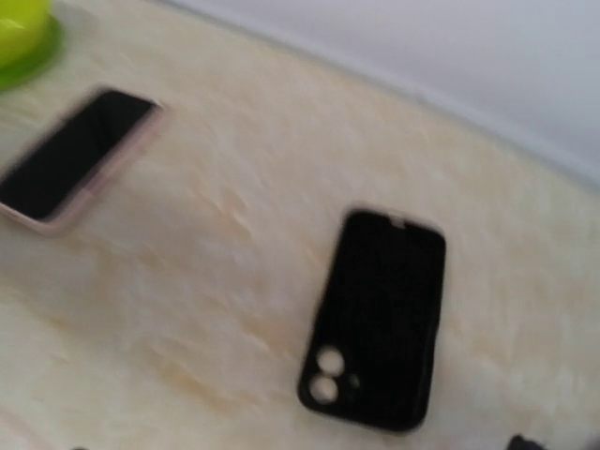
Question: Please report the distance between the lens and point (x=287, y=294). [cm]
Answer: 30.6

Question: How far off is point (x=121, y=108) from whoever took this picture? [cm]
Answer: 38.6

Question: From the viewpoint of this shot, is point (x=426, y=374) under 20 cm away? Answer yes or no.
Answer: No.

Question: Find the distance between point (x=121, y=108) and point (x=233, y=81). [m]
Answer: 0.111

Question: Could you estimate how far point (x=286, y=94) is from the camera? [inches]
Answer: 17.1

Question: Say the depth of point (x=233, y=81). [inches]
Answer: 17.3

